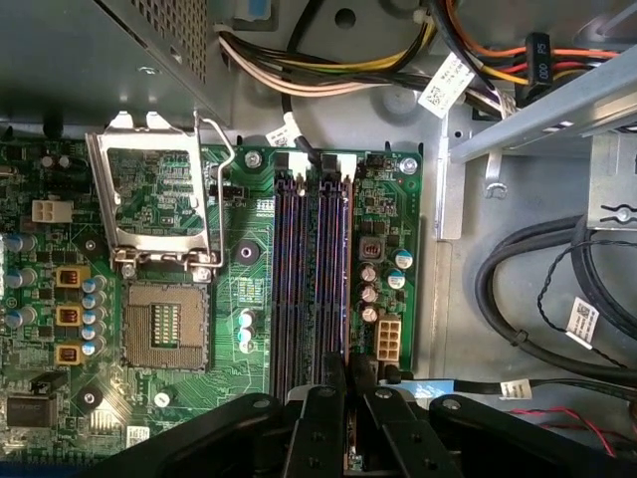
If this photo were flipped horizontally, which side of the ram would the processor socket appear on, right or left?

right

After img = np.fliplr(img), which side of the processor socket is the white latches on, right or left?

left

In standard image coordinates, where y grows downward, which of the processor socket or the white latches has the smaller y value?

the white latches

